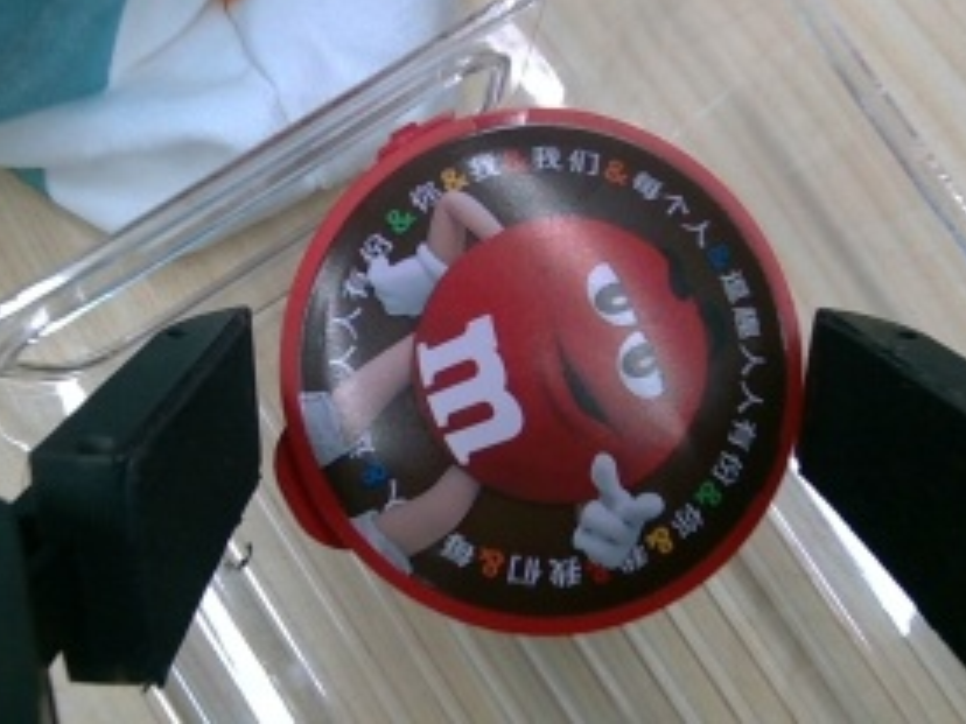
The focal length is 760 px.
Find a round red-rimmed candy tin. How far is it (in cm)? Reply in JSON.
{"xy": [540, 348], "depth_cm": 8.2}
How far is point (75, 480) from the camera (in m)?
0.06
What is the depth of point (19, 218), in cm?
17.1
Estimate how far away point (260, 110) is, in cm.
14.7
